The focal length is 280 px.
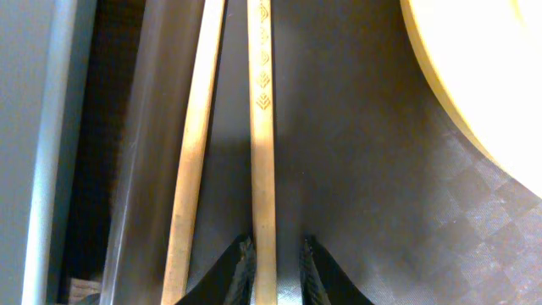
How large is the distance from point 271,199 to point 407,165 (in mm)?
49

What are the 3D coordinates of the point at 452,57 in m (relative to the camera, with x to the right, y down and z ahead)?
(0.055, -0.030, 0.084)

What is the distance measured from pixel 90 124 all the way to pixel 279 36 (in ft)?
0.235

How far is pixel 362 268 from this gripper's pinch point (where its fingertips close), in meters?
0.034

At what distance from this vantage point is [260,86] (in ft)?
0.303

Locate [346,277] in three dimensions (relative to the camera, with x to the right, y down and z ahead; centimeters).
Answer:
(1.7, 2.9, 6.4)

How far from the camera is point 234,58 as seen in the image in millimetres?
93

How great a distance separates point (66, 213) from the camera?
93 millimetres

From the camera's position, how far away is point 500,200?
0.096 meters

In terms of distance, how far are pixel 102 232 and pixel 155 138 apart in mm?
41

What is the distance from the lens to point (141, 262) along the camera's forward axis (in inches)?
3.54

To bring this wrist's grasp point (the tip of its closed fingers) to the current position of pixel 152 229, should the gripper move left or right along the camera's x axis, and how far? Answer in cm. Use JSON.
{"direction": "left", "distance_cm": 3.9}

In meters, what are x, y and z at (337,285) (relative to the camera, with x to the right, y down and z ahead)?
(0.014, 0.029, 0.060)

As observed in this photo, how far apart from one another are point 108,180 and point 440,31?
119mm

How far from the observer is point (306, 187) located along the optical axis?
96 millimetres

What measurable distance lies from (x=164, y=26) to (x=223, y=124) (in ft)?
0.112

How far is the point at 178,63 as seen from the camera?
0.088 m

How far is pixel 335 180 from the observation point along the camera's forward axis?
9.6cm

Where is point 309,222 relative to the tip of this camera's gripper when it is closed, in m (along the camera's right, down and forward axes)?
(0.014, -0.010, 0.001)

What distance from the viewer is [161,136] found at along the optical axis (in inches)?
3.45

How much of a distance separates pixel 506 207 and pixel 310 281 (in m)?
0.076
